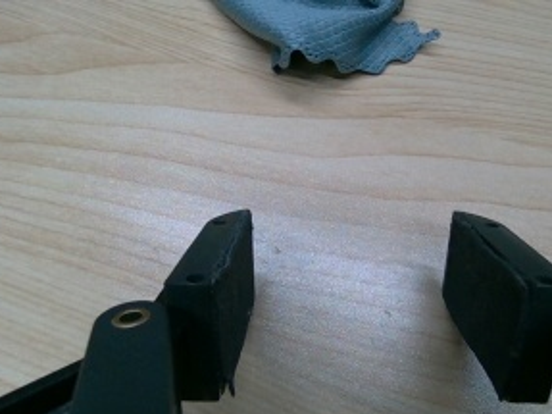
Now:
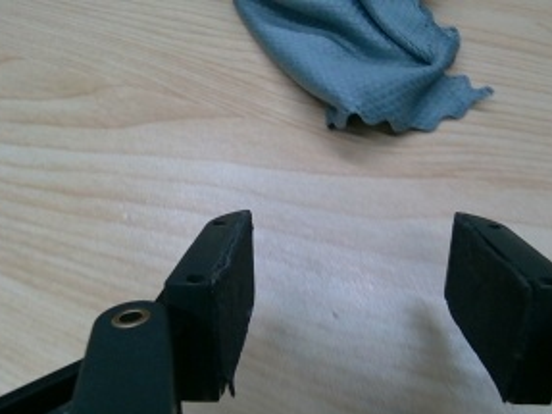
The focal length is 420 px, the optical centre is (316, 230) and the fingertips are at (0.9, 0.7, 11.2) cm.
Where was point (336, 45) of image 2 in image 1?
out of view
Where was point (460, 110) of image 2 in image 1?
[408, 54]
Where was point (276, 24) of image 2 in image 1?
out of view
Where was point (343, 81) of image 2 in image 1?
[286, 19]
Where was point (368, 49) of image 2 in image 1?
out of view
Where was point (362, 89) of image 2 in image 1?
[305, 27]
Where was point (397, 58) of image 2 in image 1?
[343, 4]
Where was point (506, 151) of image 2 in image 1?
[452, 92]
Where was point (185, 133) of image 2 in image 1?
[125, 79]
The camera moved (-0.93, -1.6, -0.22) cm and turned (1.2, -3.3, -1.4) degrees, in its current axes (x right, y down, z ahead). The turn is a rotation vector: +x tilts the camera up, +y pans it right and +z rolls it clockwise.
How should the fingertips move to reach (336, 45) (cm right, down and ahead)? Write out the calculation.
Same point in image 1: out of view, so can't triangulate
Estimated depth ≈ 16.4 cm
Right of the camera = (x − centre x) × depth ÷ focal length = (336 − 316) × 16.4 ÷ 420 = 0.8 cm
Down from the camera = (y − centre y) × depth ÷ focal length = (45 − 230) × 16.4 ÷ 420 = -7.2 cm
From the fingertips = (right, down, depth) − fingertips = (0.8, -7.2, 16.4) − (0.9, 0.7, 11.2) = (-0.1, -7.9, 5.2) cm
Would the fingertips close on that exact spot? no
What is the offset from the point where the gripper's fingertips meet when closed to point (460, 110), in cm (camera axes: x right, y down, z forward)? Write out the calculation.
Same point in image 1: (408, 54)
Lens distortion: small
With the camera's turn undone = (408, 54) rotated by (-1.2, 3.3, 1.4) degrees = (437, 64)
Disparity in y = 64 − 110 = -46 px
Pixels from centre = 64 − 230 = -166 px
Depth = (focal length × move down − pixels from centre × move ahead) ÷ disparity = (420 × (-1.6) − (-166) × (-0.22)) ÷ (-46) = (-672 − 36.52) ÷ (-46) = -708.52 ÷ (-46) = 15.4 cm
Right of the camera = (x − centre x) × depth ÷ focal length = (460 − 316) × 15.4 ÷ 420 = 5.3 cm
Down from the camera = (y − centre y) × depth ÷ focal length = (110 − 230) × 15.4 ÷ 420 = -4.4 cm
From the fingertips = (right, down, depth) − fingertips = (5.3, -4.4, 15.4) − (0.9, 0.7, 11.2) = (4.4, -5.1, 4.2) cm
Would the fingertips close on that exact spot? no
